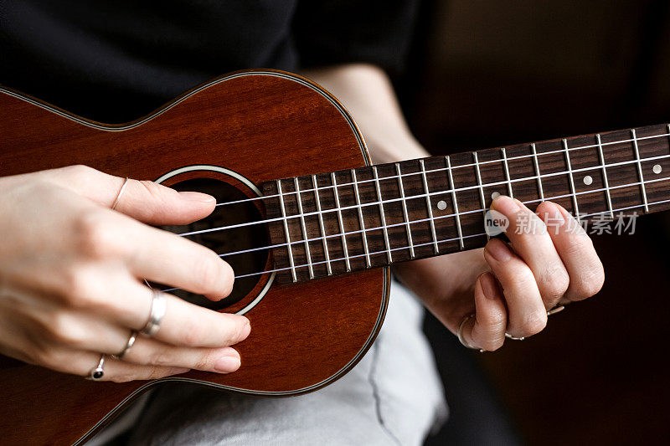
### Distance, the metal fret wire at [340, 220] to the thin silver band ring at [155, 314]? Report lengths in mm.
98 millimetres

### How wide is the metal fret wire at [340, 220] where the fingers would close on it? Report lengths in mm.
2 millimetres

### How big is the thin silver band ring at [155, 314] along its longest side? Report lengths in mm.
18 millimetres

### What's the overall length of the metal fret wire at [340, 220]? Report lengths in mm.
48 millimetres

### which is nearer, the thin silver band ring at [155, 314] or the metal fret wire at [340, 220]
the thin silver band ring

